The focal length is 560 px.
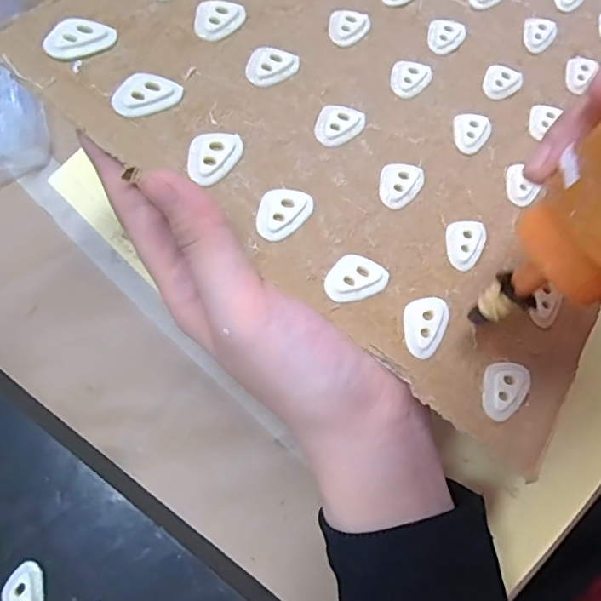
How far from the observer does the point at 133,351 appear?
28.9cm

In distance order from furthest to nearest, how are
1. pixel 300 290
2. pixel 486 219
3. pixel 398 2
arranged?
1. pixel 398 2
2. pixel 486 219
3. pixel 300 290

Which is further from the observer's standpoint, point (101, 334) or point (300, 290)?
point (101, 334)

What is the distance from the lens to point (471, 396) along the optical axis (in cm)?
20.0

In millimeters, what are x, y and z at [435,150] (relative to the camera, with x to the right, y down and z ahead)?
(58, -65, 239)

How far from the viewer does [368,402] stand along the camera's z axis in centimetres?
18.4

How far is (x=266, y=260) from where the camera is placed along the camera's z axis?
7.66 inches

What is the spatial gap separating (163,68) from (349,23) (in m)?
0.091

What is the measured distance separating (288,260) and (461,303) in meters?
0.070

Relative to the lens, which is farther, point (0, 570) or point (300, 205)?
point (0, 570)

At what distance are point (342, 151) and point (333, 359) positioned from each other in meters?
0.090

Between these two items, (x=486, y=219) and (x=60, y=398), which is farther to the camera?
(x=60, y=398)

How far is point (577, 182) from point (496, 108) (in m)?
0.128

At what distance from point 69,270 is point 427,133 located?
0.199 metres

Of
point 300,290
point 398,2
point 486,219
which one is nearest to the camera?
point 300,290

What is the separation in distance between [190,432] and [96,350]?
6.6 cm

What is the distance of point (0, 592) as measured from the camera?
0.771 feet

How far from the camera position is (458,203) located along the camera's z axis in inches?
9.20

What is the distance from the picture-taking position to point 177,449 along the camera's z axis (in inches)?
10.68

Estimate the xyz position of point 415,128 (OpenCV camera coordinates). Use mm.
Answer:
(50, -74, 240)

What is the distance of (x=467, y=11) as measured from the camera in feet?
0.912

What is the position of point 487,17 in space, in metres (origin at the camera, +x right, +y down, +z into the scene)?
(0.094, -0.143, 0.280)

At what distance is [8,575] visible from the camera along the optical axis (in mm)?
238
